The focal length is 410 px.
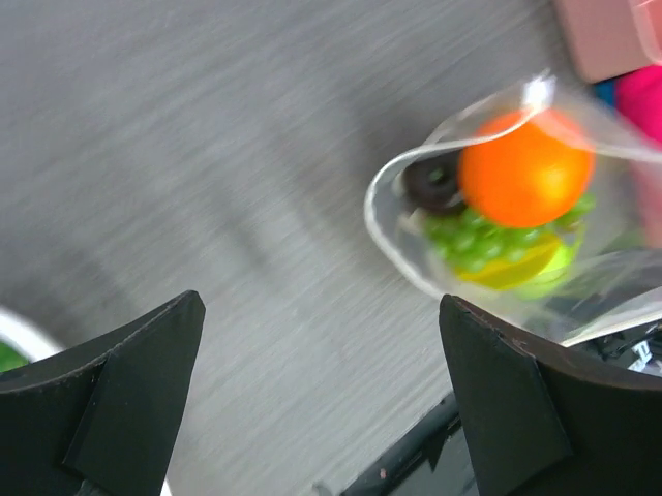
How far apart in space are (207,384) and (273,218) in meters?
0.154

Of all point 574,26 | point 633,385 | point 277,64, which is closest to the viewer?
point 633,385

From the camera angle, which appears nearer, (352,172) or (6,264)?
(6,264)

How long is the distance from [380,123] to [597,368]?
1.123ft

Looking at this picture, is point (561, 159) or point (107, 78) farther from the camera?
point (107, 78)

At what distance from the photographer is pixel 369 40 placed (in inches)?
15.07

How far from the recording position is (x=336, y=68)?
1.225 ft

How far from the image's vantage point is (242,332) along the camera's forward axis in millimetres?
355

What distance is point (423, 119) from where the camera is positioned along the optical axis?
40.4 cm

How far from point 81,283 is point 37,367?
0.269 m

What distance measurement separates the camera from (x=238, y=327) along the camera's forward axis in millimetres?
354

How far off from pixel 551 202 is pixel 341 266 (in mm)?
191

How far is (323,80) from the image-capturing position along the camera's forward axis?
0.370 meters

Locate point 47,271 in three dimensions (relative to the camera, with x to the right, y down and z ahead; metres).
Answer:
(-0.217, 0.016, 0.306)

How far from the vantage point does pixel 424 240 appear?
1.095 feet

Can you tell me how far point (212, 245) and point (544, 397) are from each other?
0.995 ft

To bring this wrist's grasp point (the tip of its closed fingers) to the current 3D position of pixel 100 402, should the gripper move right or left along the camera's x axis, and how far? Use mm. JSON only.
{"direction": "left", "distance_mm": 43}

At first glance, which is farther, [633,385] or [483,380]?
[483,380]

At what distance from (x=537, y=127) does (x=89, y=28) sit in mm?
330

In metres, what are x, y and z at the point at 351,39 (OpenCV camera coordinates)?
(0.018, -0.197, 0.377)

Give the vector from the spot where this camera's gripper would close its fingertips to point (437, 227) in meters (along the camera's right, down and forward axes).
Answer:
(0.087, -0.036, 0.174)

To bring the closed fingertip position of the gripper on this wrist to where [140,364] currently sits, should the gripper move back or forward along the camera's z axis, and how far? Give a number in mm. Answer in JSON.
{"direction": "back", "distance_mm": 52}

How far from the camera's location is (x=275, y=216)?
0.361m

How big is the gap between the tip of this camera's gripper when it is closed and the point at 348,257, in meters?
0.236

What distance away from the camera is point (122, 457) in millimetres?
89

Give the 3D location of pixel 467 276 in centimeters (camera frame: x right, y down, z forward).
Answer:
(10.6, 2.0, 31.7)

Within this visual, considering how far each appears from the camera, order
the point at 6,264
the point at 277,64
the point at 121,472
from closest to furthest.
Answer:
1. the point at 121,472
2. the point at 6,264
3. the point at 277,64
